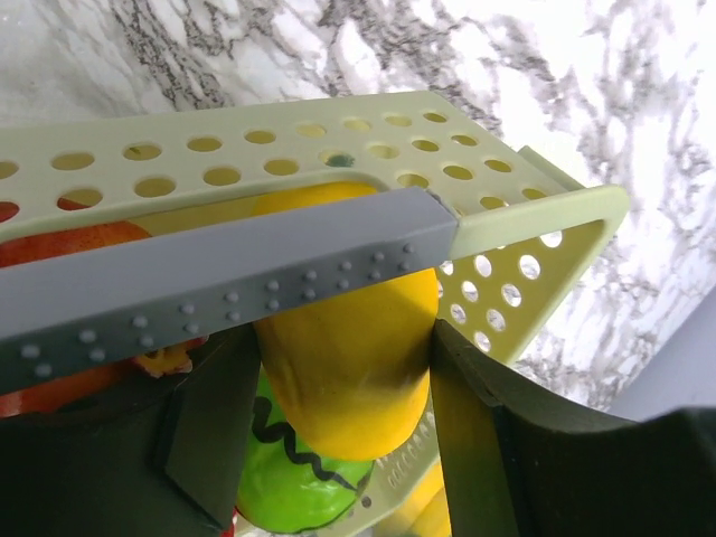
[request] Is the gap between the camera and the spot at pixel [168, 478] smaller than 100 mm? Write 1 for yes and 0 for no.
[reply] 1
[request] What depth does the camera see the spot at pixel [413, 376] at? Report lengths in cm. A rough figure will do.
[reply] about 14 cm
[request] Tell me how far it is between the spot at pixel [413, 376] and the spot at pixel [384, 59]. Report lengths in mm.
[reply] about 176 mm
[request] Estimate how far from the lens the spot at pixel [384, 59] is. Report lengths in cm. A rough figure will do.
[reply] about 23 cm
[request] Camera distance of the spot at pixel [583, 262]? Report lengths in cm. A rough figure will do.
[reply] about 13 cm
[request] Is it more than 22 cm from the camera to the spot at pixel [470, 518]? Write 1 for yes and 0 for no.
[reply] 0
